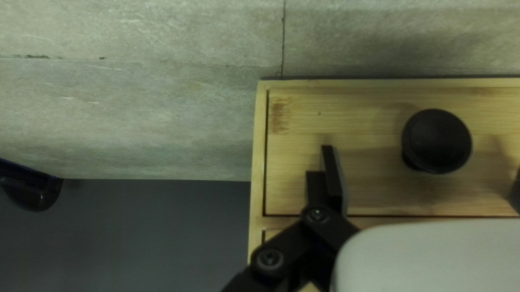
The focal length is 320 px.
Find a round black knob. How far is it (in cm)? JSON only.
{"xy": [437, 140], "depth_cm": 15.4}
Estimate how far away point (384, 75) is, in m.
0.19
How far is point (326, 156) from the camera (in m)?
0.14
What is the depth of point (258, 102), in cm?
17.7
